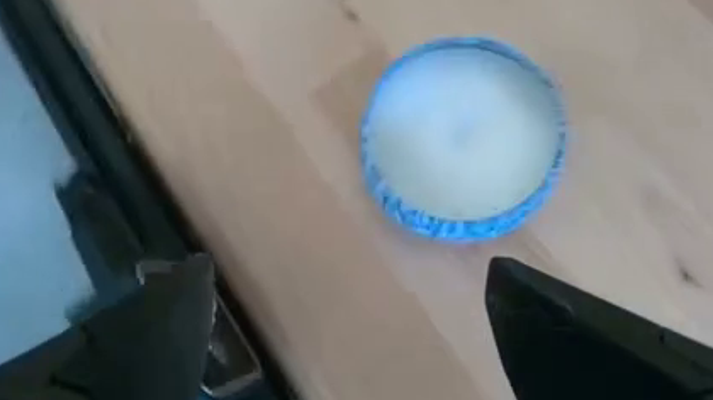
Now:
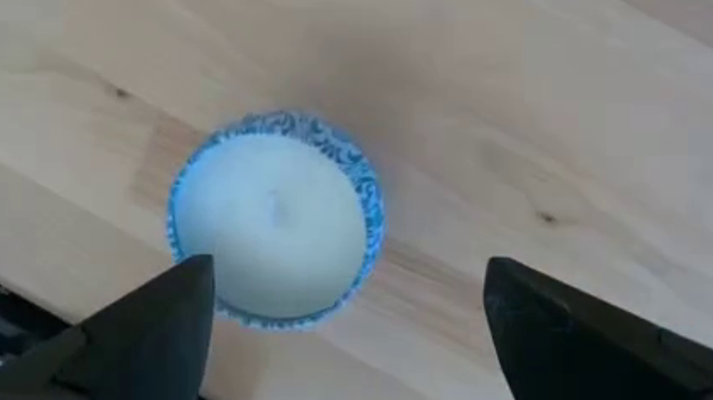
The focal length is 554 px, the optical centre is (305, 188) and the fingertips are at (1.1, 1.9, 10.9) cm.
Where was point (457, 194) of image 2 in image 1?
[608, 220]
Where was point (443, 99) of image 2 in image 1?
[627, 133]
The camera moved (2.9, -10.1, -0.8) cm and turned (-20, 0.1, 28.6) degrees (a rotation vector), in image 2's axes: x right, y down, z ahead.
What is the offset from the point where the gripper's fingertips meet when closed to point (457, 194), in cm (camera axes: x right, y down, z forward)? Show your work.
Match in image 1: (608, 220)
Lens distortion: small
Corrected for the turn = (608, 220) rotated by (20, -0.1, -28.6) degrees = (561, -137)
Parallax in y = -137 - 194 = -331 px
Pixels from centre = -137 - 188 = -325 px
Depth = (focal length × move down - pixels from centre × move ahead) / parallax = (554 × (-10.1) - (-325) × (-0.8)) / (-331) = (-5595.4 - 260) / (-331) = -5855.4 / (-331) = 17.7 cm
Right of the camera = (x - centre x) × depth / focal length = (457 - 305) × 17.7 / 554 = 4.9 cm
Down from the camera = (y - centre y) × depth / focal length = (194 - 188) × 17.7 / 554 = 0.2 cm
From the fingertips = (right, down, depth) - fingertips = (4.9, 0.2, 17.7) - (1.1, 1.9, 10.9) = (3.8, -1.7, 6.8) cm
Would the fingertips close on that exact spot? no
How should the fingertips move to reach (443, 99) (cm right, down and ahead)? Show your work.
Match in image 1: (627, 133)
Lens distortion: small
Corrected for the turn = (627, 133) rotated by (20, -0.1, -28.6) degrees = (549, -251)
Parallax in y = -251 - 99 = -350 px
Pixels from centre = -251 - 188 = -439 px
Depth = (focal length × move down - pixels from centre × move ahead) / parallax = (554 × (-10.1) - (-439) × (-0.8)) / (-350) = (-5595.4 - 351.2) / (-350) = -5946.6 / (-350) = 17.0 cm
Right of the camera = (x - centre x) × depth / focal length = (443 - 305) × 17.0 / 554 = 4.2 cm
Down from the camera = (y - centre y) × depth / focal length = (99 - 188) × 17.0 / 554 = -2.7 cm
From the fingertips = (right, down, depth) - fingertips = (4.2, -2.7, 17.0) - (1.1, 1.9, 10.9) = (3.1, -4.6, 6.1) cm
Would the fingertips close on that exact spot? no
